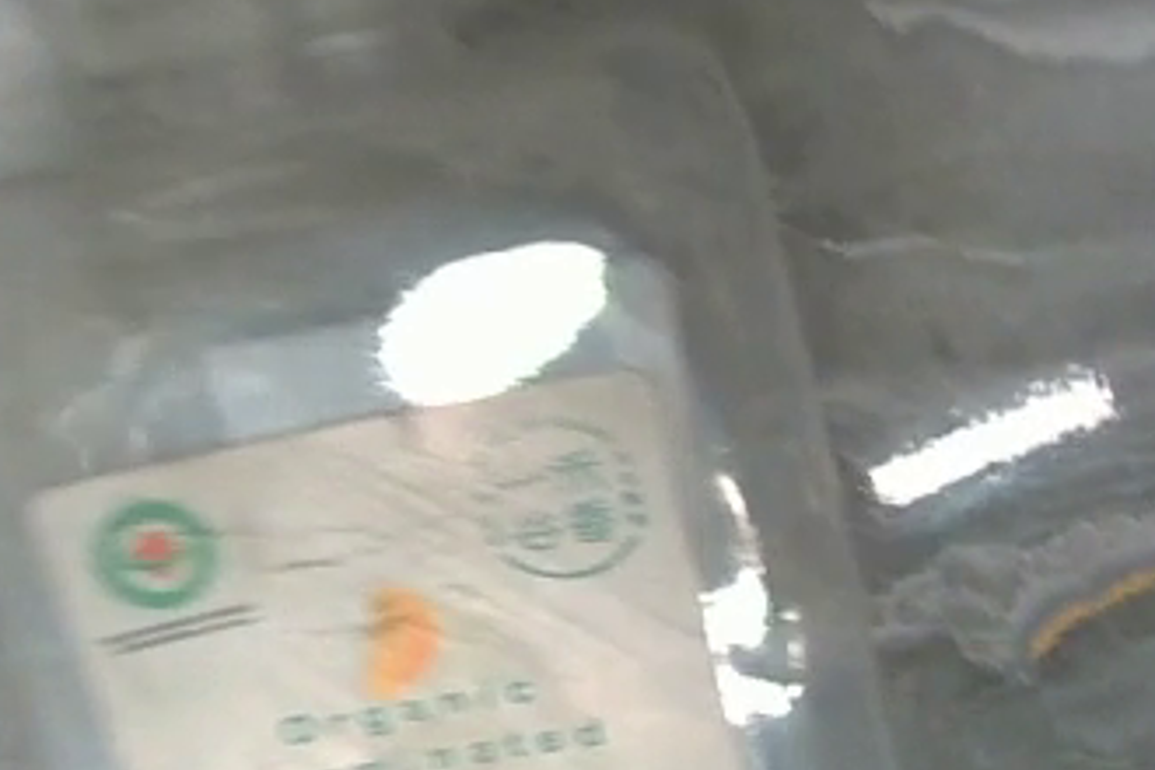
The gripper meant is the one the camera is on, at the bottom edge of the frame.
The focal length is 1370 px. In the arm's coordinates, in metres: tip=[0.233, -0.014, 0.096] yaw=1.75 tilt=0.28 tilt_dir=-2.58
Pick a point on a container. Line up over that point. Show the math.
Container: pixel (439, 715)
Where the gripper would land: (564, 536)
Gap right in the image ≈ -0.012 m
Gap up in the image ≈ -0.018 m
Image right, in the arm's axes = (cos(yaw), sin(yaw)) = (cos(1.75), sin(1.75)) = (-0.178, 0.984)
Image up, in the arm's axes = (-sin(yaw), cos(yaw)) = (-0.984, -0.178)
Move = gap right × image right + gap up × image up = -0.012 × (-0.178, 0.984) + (-0.018) × (-0.984, -0.178) = (0.020, -0.009) m
Target = tip + move = (0.233, -0.014) + (0.020, -0.009) = (0.253, -0.023) m
Length of the move = √(0.020² + (-0.009)²) = 0.022 m
Lined up to begin with (within 0.02 m)? 0.022 ≥ 0.02, so no
